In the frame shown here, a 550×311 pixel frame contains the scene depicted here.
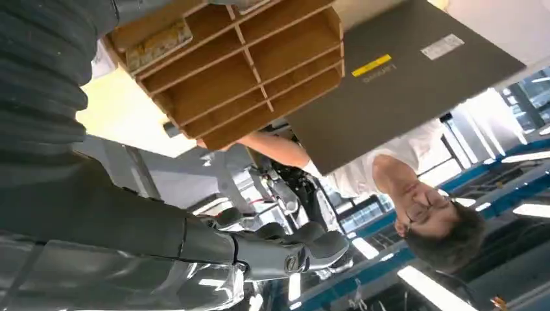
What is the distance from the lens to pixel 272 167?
2217mm

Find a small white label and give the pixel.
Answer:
[442, 47]

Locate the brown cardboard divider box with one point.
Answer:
[246,65]

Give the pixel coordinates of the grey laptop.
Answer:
(402, 85)

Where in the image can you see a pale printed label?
[157,45]

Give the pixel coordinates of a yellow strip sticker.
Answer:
(372, 65)

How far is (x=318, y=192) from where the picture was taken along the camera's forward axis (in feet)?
7.486
